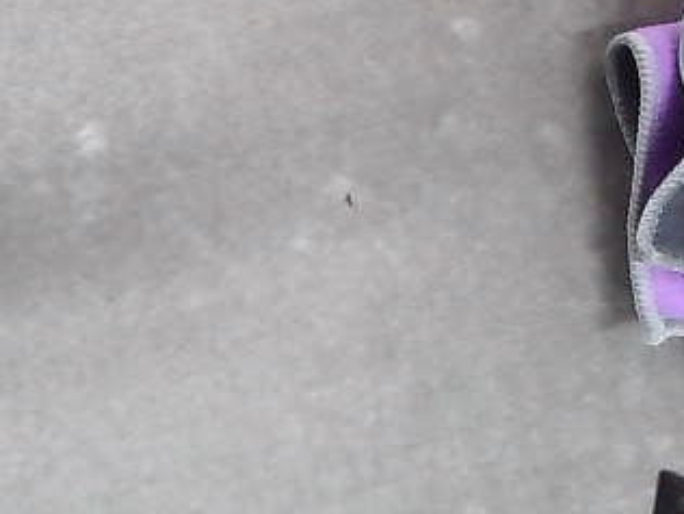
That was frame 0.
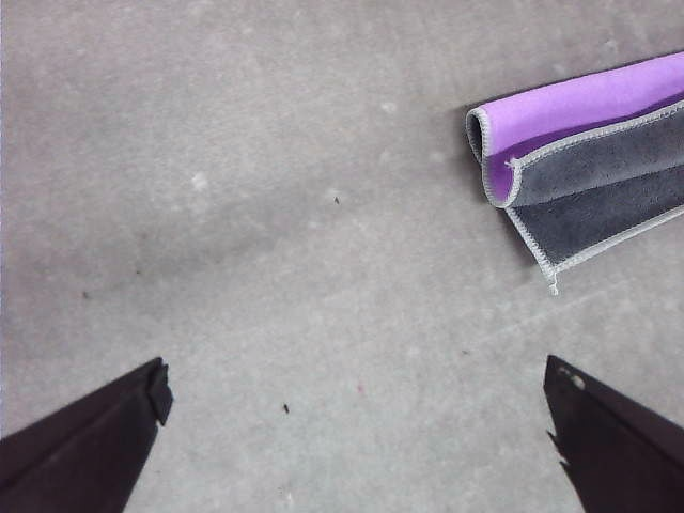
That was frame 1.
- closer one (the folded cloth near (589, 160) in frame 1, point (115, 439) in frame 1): point (115, 439) in frame 1
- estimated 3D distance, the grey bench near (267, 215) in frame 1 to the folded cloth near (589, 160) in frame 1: 199 mm
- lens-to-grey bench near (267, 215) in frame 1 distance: 287 mm
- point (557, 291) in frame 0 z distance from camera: 321 mm
